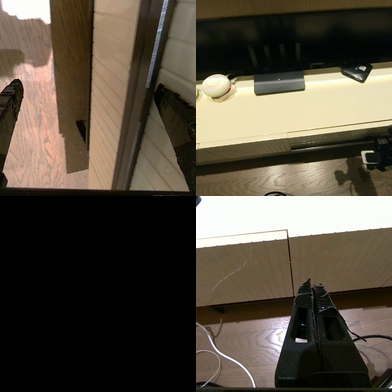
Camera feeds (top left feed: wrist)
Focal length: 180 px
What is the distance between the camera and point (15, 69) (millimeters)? 359 mm
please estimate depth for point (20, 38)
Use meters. 0.334 m
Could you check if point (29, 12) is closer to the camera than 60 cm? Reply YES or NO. YES
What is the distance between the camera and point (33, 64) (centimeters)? 37.1 cm
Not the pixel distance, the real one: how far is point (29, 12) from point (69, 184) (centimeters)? 56.8 cm
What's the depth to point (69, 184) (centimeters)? 62.4 cm
